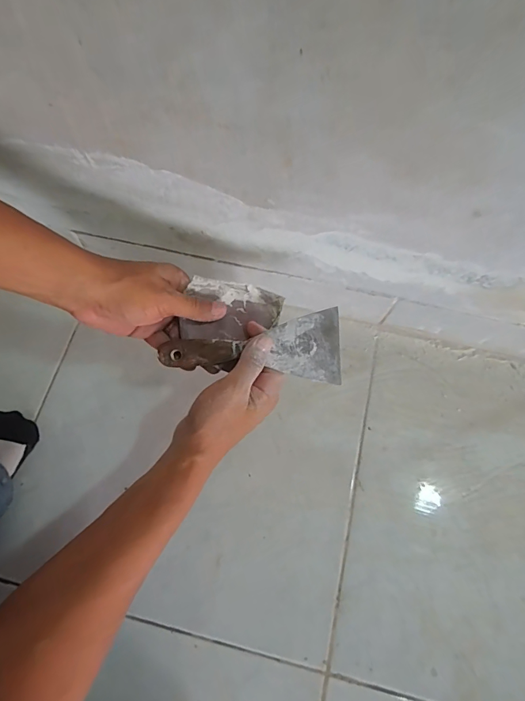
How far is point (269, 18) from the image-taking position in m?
0.209

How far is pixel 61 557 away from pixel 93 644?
0.065 meters

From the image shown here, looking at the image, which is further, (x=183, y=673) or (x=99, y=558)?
(x=183, y=673)

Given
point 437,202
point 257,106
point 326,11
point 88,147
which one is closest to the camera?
point 326,11

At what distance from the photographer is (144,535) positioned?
0.294 m

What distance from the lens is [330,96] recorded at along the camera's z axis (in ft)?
0.779

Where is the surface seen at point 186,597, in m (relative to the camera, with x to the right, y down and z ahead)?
(-0.083, 0.269, 0.419)

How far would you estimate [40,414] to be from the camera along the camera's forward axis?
1.576 feet

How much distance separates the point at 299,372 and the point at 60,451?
320 millimetres

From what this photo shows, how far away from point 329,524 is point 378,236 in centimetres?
31.8

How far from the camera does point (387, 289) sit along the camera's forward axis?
17.09 inches

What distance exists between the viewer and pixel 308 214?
1.130ft

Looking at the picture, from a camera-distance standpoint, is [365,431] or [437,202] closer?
[437,202]

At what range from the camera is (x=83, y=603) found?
266 millimetres

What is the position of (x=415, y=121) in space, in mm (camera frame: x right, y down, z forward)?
(96, -143, 240)

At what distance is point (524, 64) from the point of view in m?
0.200

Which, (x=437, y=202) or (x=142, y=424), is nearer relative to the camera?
(x=437, y=202)

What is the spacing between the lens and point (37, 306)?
53.7 centimetres

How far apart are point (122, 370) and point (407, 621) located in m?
0.439

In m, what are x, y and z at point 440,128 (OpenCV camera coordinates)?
(0.112, -0.140, 0.242)

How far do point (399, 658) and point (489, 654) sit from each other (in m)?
0.094

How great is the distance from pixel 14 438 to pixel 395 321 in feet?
1.601

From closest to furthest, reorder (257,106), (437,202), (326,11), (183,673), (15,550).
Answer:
1. (326,11)
2. (257,106)
3. (437,202)
4. (183,673)
5. (15,550)
